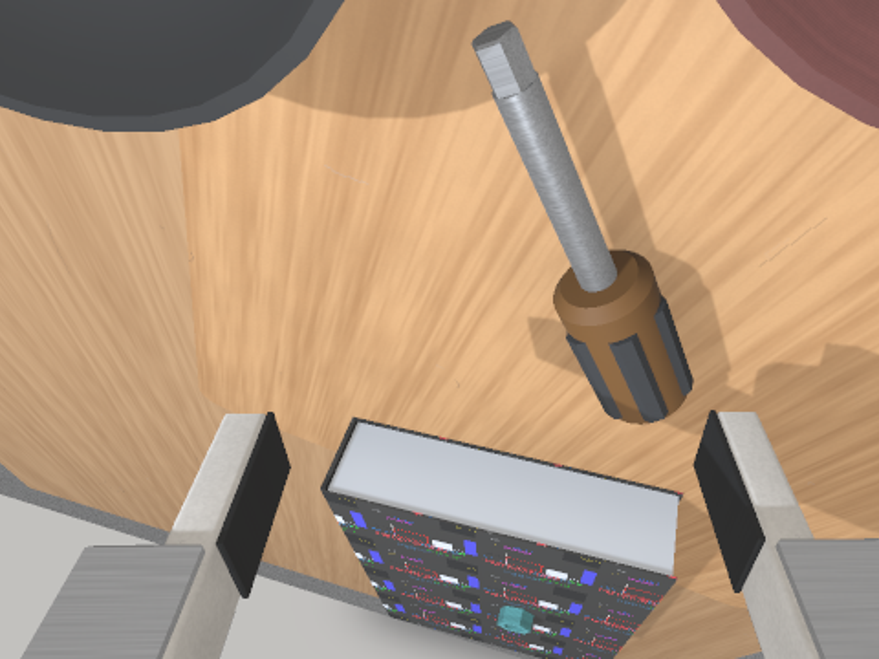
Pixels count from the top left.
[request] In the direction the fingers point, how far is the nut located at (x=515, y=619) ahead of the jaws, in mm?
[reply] 67 millimetres
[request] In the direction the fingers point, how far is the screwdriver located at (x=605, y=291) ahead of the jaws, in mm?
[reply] 31 millimetres
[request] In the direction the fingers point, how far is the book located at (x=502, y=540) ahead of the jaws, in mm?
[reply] 53 millimetres
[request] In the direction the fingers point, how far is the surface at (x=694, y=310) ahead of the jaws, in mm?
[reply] 47 millimetres
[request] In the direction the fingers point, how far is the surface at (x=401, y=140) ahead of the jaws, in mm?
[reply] 57 millimetres
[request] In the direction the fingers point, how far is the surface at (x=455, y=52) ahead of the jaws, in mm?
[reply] 48 millimetres
